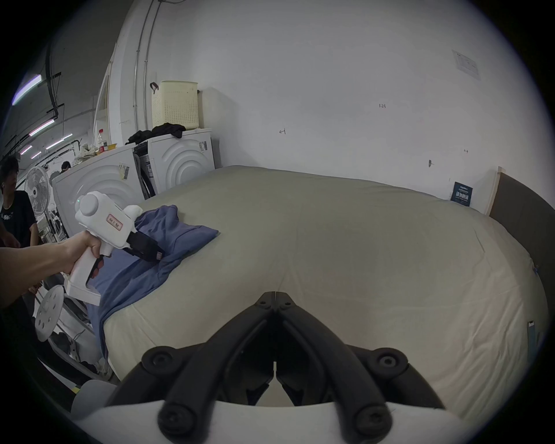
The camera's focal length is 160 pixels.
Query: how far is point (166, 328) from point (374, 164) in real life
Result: 111.7 cm
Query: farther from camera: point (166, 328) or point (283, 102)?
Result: point (283, 102)
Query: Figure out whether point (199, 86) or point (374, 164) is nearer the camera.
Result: point (374, 164)
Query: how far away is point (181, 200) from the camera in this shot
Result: 63.6 cm
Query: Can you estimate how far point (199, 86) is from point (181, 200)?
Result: 131.9 cm
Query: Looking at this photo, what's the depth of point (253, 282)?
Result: 27.3 cm
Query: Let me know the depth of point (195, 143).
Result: 103.5 cm
